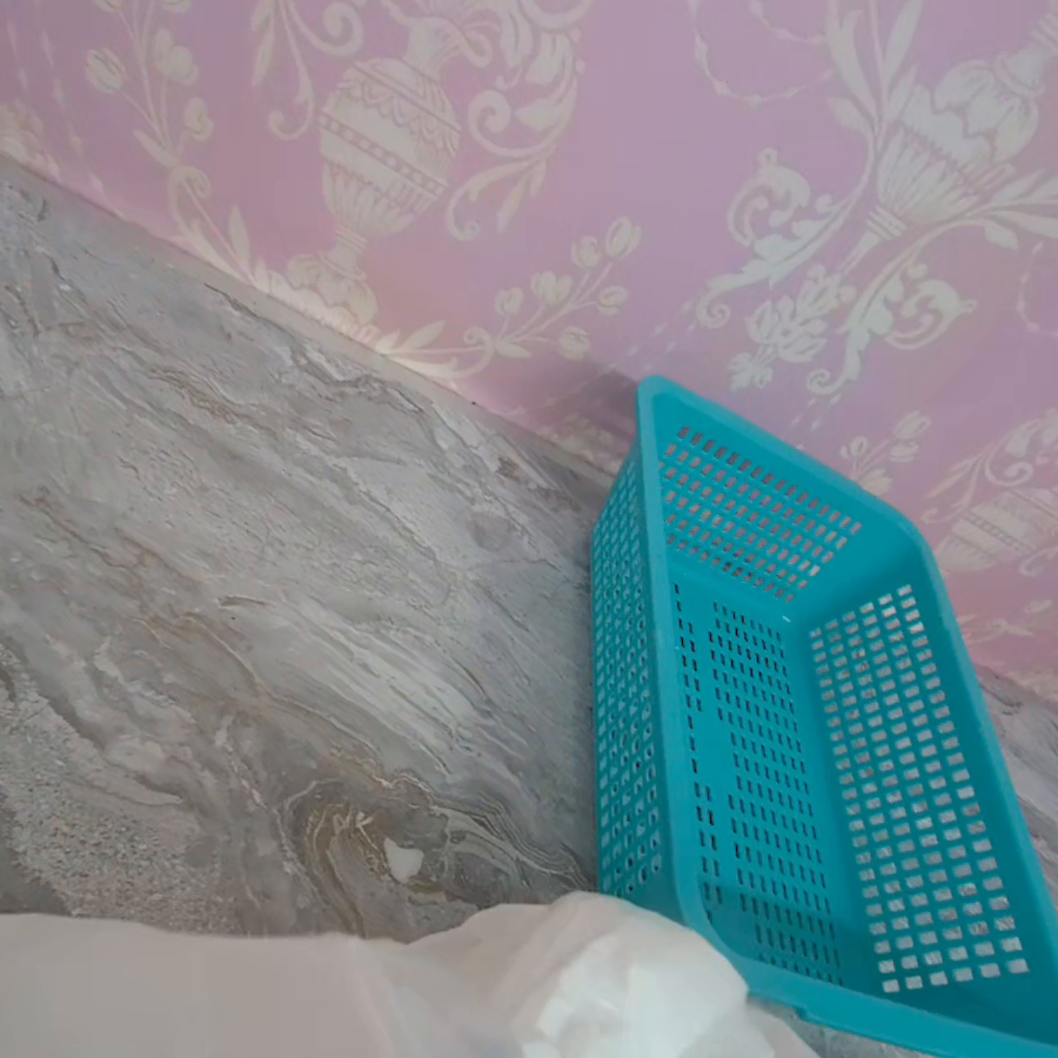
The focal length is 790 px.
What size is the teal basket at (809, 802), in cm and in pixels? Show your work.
Physical span ≈ 35.7 cm
Edge pixels: (653, 378), (876, 1039)
Span in pixels = √((876 - 653)² + (1039 - 378)²) = 698 px
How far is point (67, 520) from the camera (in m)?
0.383
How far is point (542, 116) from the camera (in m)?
0.453
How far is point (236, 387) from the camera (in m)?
0.477
